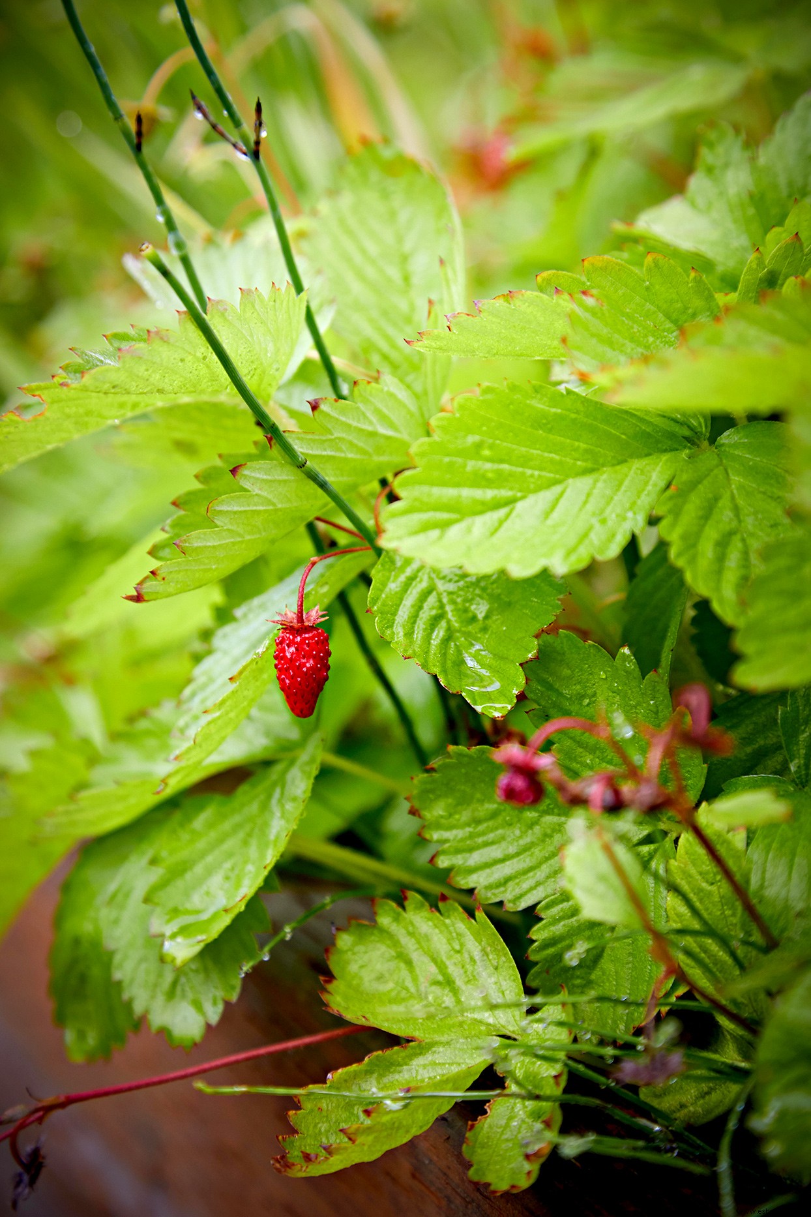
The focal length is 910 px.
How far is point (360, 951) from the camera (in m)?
0.132
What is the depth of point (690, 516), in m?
0.111
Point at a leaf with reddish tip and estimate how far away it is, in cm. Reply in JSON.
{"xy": [383, 1118], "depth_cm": 11.3}
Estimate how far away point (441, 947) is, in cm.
12.8
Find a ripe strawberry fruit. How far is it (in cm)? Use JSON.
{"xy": [302, 660], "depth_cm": 11.9}
